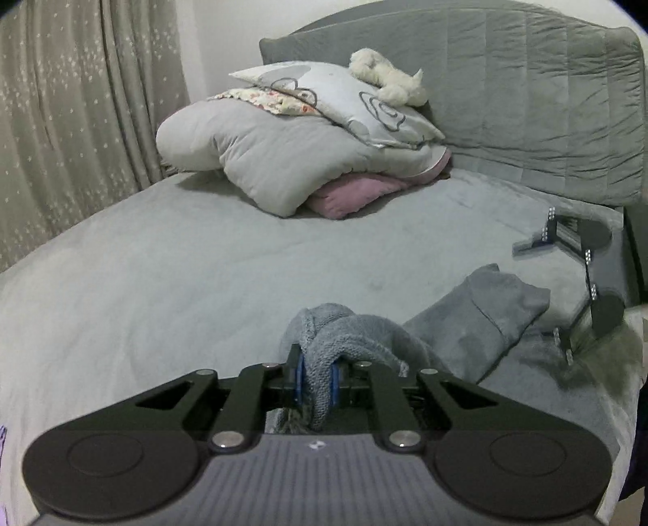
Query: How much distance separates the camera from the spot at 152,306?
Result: 0.483 metres
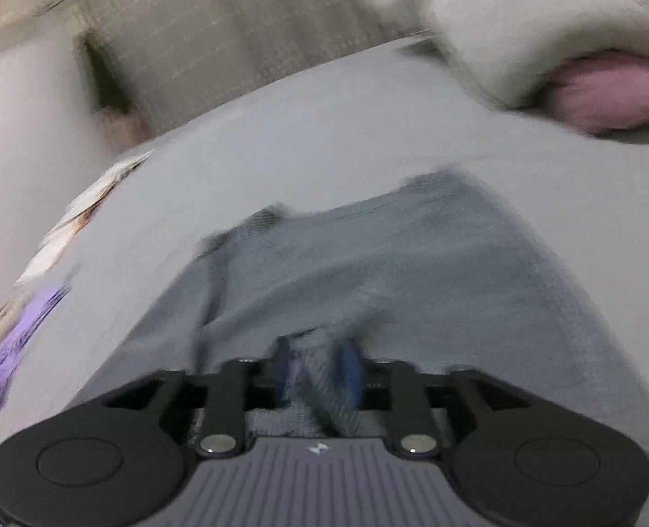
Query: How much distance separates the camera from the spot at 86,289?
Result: 0.479 metres
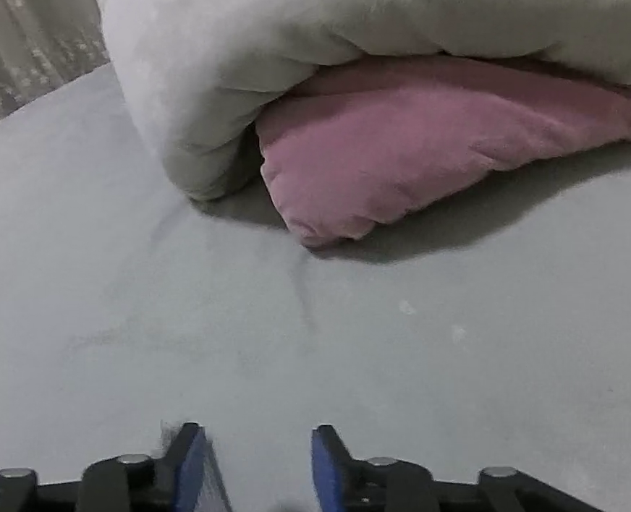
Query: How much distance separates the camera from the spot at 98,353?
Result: 0.290 metres
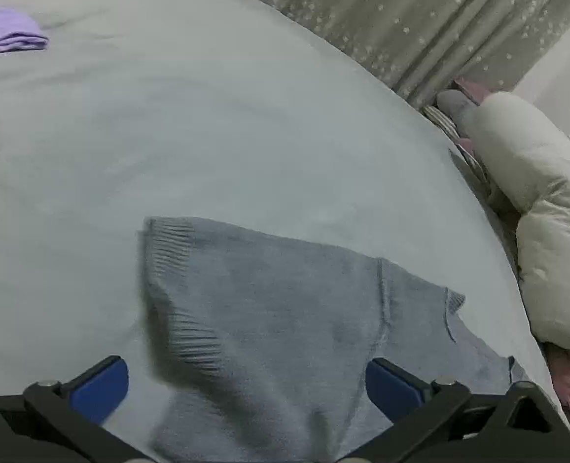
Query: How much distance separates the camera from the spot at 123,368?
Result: 0.115 metres
